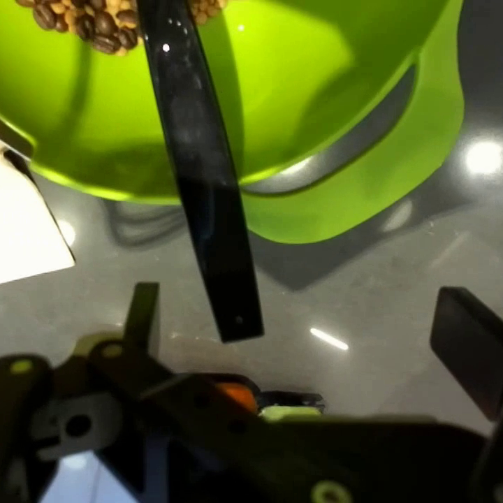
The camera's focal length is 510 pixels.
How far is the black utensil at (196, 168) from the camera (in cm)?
17.9
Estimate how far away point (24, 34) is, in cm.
21.4
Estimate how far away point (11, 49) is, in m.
0.21
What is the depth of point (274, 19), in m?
0.22
